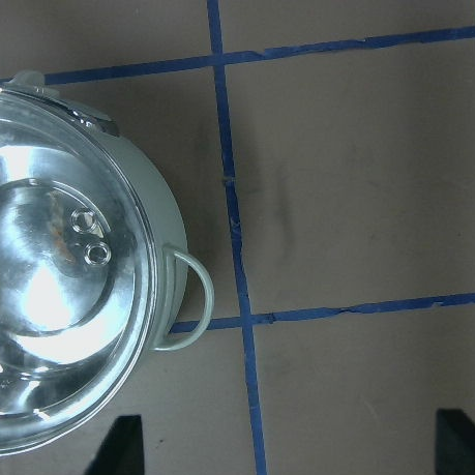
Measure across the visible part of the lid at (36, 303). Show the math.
True size ≈ 23.0 cm
Edges: (36, 100), (36, 446)
Size in pixels = 446 - 100 = 346 px
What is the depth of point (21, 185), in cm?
39.1
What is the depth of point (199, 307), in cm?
44.6
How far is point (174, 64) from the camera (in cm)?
42.4
